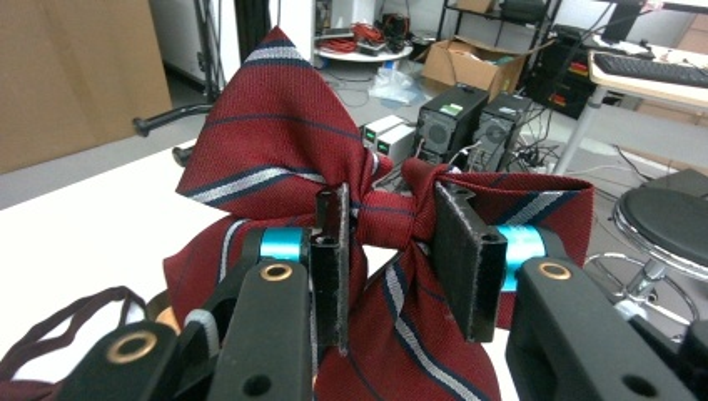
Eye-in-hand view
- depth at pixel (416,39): 2.92m
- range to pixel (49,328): 0.31m
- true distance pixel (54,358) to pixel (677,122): 1.86m
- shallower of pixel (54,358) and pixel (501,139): Pixel (54,358)
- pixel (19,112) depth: 1.37m
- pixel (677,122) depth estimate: 1.36m
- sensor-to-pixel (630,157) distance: 2.06m
